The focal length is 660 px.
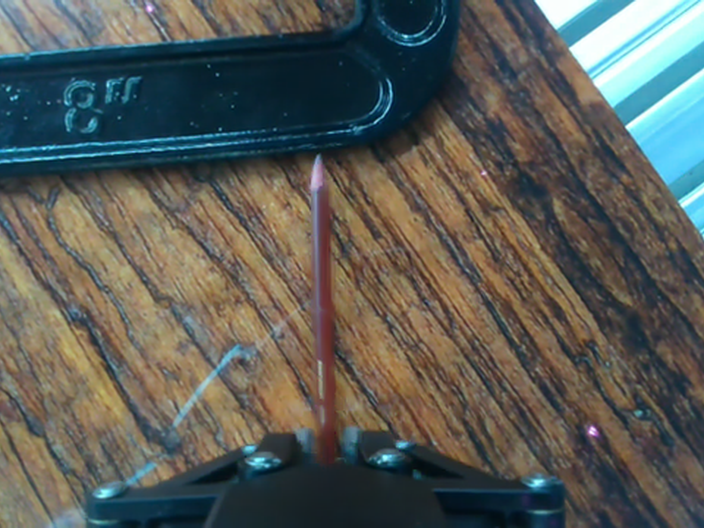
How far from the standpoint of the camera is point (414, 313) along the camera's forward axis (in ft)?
0.895

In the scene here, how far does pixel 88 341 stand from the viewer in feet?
0.879

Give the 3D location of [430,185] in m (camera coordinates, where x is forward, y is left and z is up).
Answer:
(0.273, -0.032, 0.032)

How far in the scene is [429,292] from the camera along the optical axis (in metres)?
0.273

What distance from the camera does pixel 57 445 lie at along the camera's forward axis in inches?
10.52

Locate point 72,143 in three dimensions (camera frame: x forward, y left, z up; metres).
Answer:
(0.258, 0.110, 0.047)

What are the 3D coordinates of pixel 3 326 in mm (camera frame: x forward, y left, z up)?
(267, 141, -25)

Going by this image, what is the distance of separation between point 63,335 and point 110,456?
0.173 feet

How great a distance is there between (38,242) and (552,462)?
0.227m

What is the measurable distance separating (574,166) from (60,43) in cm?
21.6

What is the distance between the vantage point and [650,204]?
276mm

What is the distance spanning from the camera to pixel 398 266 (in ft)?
0.894

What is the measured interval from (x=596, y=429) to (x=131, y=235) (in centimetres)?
20.6

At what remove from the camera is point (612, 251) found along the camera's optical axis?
10.84 inches

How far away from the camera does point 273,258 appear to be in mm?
271

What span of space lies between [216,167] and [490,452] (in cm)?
16.2

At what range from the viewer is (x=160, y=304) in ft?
0.882

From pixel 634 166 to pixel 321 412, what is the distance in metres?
0.163
